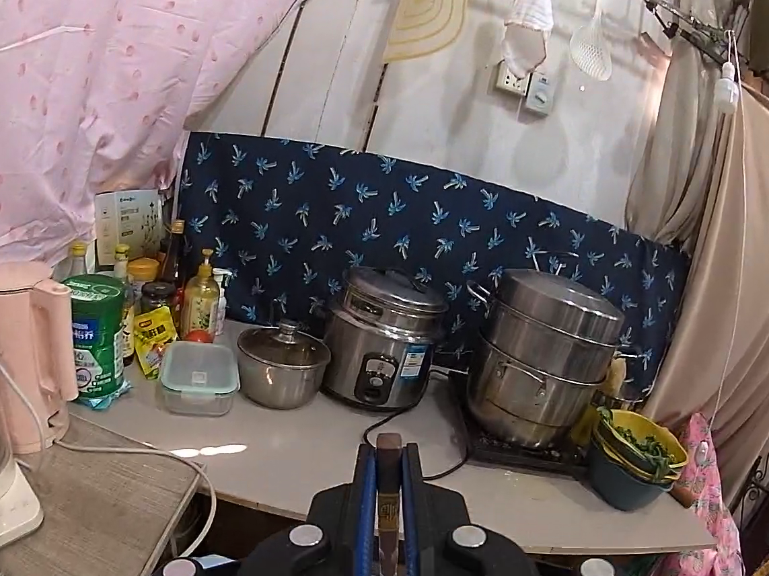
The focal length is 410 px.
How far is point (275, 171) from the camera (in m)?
0.94
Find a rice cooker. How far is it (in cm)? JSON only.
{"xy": [387, 342], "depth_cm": 79.3}
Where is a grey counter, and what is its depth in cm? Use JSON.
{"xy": [286, 456], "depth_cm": 65.6}
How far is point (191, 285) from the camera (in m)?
0.85
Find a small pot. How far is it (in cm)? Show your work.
Location: (283, 365)
Endpoints: (238, 370), (329, 360)
Size in the image = sqrt((329 - 238)^2 + (370 - 360)^2) = 92 px
True size ≈ 18.1 cm
Depth = focal length * true size / size in the image = 410 * 18.1 / 92 = 80.7 cm
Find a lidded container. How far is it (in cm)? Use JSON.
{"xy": [199, 379], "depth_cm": 67.2}
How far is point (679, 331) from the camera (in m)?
0.95
